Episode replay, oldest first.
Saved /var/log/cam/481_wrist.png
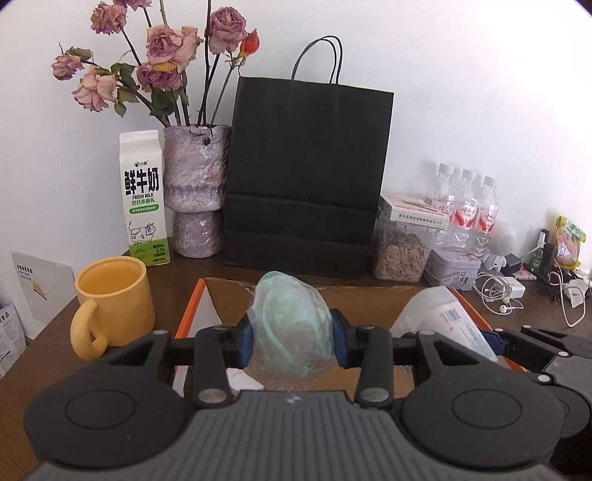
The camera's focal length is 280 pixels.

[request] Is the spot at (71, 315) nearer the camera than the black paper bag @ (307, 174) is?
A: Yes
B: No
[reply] A
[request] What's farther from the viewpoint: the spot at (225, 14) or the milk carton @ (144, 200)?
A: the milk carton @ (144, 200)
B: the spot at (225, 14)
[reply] A
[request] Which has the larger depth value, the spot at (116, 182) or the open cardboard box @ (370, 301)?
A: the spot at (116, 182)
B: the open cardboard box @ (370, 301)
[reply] A
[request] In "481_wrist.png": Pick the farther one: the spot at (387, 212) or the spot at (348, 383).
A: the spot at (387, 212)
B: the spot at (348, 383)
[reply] A
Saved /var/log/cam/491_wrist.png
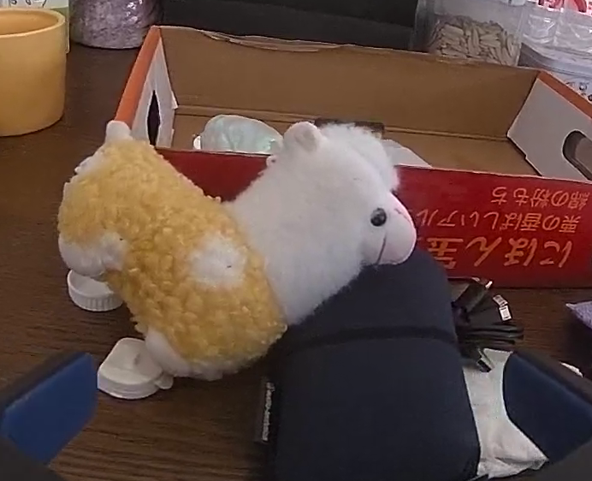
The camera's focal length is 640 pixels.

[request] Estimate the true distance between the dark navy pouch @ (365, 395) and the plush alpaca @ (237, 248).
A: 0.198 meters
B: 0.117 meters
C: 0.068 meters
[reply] C
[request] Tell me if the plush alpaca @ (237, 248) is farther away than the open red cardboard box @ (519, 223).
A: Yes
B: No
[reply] B
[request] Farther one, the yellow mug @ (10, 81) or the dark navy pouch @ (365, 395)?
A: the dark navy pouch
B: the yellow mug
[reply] B
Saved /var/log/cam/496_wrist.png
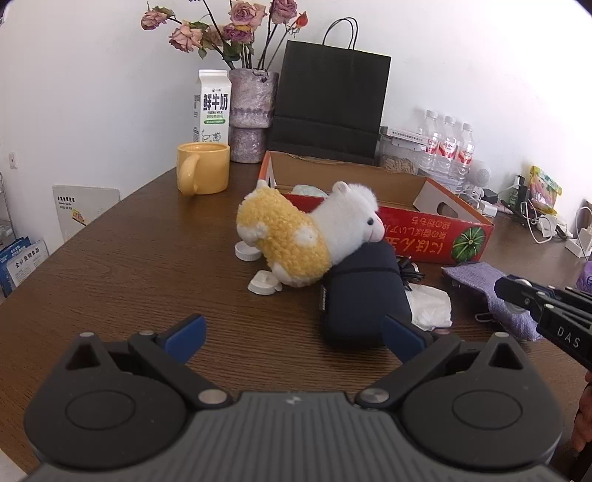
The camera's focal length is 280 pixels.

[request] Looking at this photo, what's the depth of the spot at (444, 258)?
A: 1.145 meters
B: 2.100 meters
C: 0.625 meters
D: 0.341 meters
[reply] D
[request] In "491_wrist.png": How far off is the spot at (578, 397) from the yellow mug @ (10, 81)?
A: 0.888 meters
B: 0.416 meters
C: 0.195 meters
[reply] B
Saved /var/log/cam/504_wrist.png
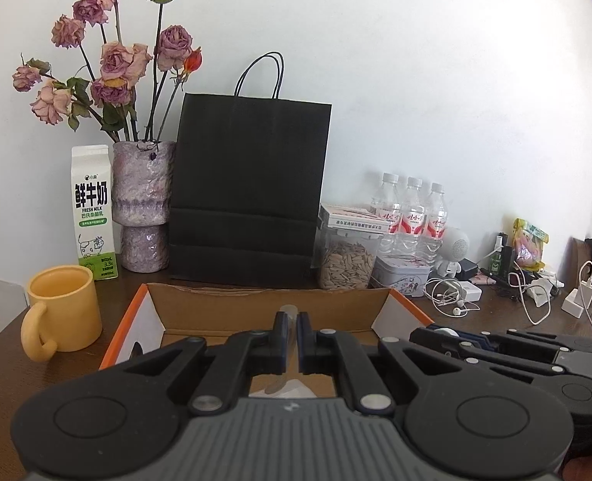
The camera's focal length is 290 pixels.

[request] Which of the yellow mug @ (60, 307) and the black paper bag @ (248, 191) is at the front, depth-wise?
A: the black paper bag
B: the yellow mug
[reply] B
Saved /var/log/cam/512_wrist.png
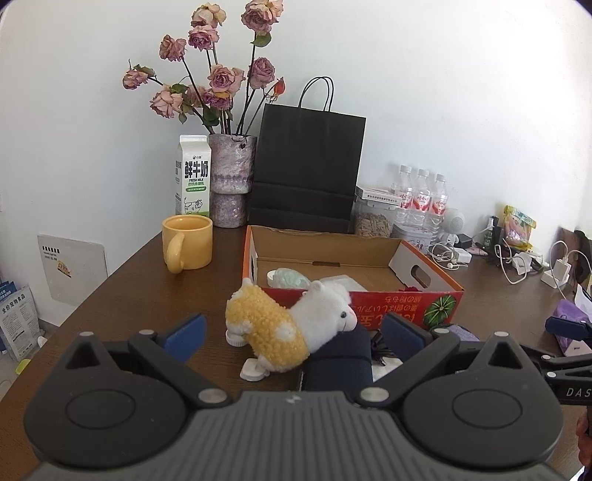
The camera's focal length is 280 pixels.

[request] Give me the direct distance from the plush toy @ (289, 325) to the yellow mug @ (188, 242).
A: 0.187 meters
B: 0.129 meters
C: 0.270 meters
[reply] C
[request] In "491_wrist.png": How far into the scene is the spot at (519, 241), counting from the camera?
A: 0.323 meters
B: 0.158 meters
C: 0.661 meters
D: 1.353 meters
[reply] A
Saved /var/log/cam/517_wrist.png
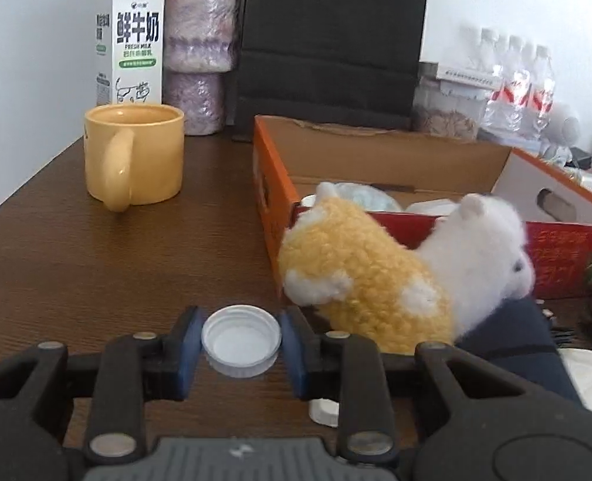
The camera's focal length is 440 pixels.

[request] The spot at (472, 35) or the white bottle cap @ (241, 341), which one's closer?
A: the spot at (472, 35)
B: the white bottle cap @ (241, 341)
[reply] B
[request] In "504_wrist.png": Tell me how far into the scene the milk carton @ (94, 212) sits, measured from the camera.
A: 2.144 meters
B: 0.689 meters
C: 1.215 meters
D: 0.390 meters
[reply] D
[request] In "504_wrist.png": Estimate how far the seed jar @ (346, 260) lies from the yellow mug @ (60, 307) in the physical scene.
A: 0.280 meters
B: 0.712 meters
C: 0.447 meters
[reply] C
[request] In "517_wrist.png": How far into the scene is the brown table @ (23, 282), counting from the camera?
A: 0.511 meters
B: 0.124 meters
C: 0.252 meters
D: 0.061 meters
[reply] C
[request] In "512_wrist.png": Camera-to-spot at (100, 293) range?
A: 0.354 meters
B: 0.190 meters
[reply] A
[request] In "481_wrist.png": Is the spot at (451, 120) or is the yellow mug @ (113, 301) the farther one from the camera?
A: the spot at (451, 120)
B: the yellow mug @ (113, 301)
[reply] A
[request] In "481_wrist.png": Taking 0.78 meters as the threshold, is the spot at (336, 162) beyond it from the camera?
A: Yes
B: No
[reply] B
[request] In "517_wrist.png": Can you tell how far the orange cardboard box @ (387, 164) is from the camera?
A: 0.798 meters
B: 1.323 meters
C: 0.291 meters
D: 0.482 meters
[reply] D
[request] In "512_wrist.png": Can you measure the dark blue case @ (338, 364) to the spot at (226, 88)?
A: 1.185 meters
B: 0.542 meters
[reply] B
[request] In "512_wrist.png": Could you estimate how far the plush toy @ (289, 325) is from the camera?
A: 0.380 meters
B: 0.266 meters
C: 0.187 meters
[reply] B
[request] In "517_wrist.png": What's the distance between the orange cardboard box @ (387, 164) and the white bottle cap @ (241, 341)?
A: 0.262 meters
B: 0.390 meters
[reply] B
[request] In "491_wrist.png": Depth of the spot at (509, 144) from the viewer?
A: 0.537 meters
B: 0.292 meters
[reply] A
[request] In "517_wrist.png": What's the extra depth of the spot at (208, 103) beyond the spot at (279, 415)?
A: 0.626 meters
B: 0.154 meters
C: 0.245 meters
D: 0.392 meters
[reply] D
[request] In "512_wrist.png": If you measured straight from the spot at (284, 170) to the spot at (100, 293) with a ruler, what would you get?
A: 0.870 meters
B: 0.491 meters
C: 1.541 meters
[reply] B
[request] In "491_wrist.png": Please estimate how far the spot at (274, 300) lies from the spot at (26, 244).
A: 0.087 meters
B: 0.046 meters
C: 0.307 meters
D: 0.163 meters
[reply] D
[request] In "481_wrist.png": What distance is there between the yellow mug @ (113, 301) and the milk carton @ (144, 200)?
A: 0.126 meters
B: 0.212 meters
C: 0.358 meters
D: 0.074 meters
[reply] B
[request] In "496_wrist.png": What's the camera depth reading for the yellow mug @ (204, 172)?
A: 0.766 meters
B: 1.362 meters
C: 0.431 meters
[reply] C
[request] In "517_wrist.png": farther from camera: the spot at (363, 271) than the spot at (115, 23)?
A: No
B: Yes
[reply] A
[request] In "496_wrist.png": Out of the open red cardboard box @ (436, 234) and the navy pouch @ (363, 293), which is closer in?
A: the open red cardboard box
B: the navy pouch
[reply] B
